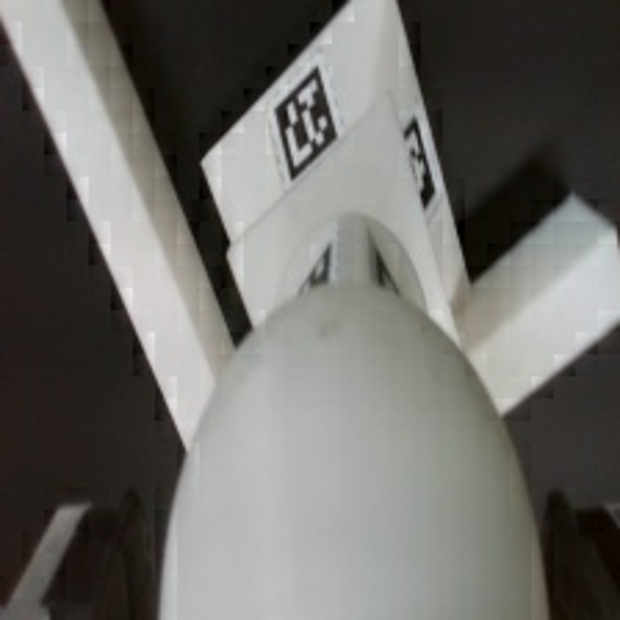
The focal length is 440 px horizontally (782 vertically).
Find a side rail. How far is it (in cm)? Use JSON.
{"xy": [112, 208], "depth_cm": 16.2}
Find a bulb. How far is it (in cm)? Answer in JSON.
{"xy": [347, 444], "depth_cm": 5.4}
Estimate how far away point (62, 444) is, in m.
0.22
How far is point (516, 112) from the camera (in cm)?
18.5
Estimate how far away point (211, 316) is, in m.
0.19
